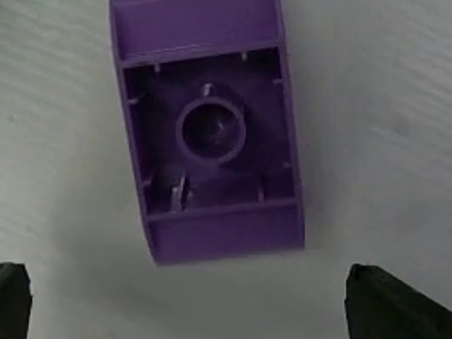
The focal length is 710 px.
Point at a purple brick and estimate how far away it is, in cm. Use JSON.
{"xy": [196, 29], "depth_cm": 12.8}
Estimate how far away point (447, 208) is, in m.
0.16
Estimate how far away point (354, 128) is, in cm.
15.2
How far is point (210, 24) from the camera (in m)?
0.13
